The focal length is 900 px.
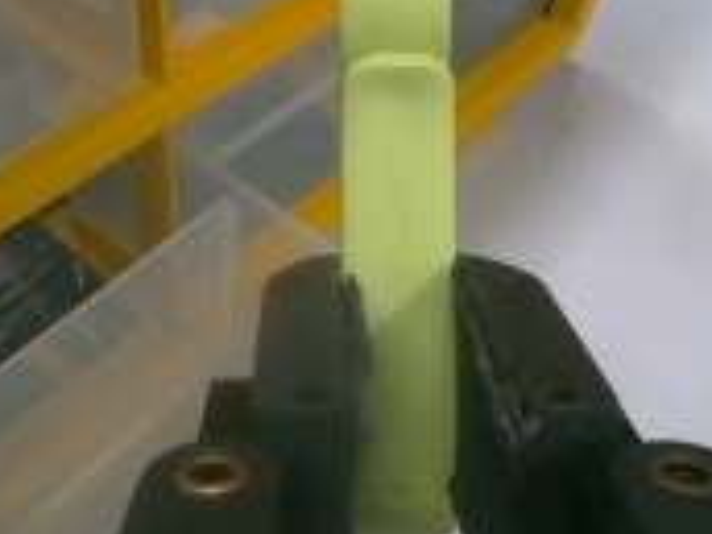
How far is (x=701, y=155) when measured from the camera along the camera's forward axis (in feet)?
1.374

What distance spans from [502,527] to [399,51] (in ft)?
0.151

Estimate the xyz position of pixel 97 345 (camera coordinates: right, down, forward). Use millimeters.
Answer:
(-63, 19, 216)

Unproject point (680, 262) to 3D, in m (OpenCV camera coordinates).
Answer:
(0.132, -0.002, 0.373)

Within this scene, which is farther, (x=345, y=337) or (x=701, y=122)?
(x=701, y=122)

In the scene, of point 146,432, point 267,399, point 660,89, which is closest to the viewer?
point 267,399

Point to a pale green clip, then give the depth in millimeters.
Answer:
(407, 254), 90 millimeters

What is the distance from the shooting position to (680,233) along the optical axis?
385 millimetres

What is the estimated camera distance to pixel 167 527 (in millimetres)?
64

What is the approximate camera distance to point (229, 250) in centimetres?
24.0

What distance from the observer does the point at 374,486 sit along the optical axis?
3.51 inches

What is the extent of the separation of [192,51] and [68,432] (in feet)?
0.339

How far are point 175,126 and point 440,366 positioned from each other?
0.157 metres

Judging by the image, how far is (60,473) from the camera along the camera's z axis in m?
0.239

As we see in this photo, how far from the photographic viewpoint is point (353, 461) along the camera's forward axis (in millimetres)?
79

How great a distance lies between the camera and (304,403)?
7.6 centimetres

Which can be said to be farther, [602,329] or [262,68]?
[602,329]

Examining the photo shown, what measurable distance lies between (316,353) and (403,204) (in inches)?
0.72
